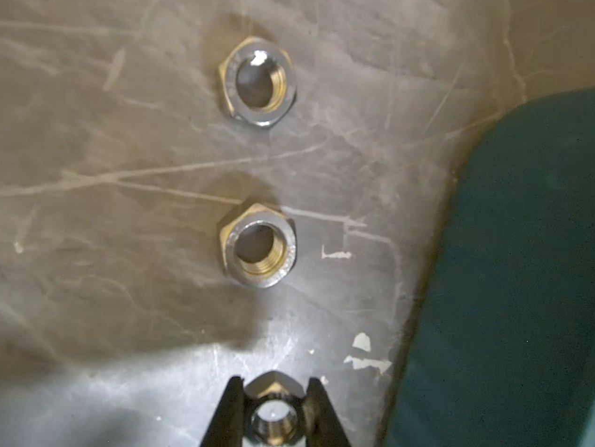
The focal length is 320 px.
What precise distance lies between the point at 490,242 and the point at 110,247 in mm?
120

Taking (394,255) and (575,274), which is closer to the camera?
(575,274)

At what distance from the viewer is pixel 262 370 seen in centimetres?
11.9

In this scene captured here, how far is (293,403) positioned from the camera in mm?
90

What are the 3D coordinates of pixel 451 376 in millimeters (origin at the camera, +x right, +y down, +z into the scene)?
(51, 48, 113)

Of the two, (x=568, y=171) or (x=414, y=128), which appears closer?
(x=568, y=171)

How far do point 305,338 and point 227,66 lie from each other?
0.093 meters

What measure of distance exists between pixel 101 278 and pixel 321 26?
10.1 centimetres

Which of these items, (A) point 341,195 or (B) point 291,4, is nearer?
(B) point 291,4

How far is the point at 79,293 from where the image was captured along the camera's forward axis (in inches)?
3.52

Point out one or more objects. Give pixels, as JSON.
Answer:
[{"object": "small hex nut", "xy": [274, 424]}]

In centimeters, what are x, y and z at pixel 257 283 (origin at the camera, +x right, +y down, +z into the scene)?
(-1.3, 1.8, 10.0)

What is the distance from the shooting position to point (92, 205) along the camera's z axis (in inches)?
3.38

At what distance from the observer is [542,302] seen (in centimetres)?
8.9

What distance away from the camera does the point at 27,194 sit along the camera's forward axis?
0.260 feet

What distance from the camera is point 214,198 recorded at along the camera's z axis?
0.325 feet

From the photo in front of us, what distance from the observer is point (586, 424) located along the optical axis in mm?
75

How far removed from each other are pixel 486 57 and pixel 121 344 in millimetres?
164
